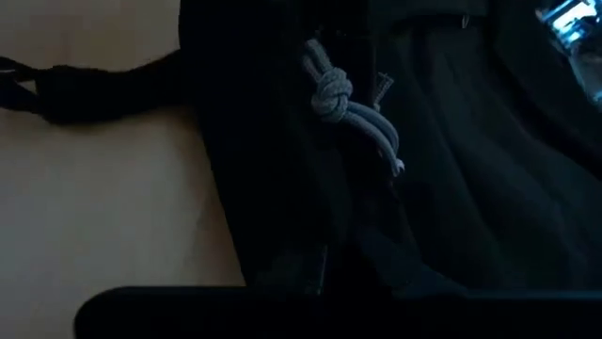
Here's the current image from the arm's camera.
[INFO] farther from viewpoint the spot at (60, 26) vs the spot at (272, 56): The spot at (60, 26)
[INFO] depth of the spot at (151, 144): 16.3 cm
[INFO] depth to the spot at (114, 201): 14.5 cm
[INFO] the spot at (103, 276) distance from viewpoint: 13.1 cm
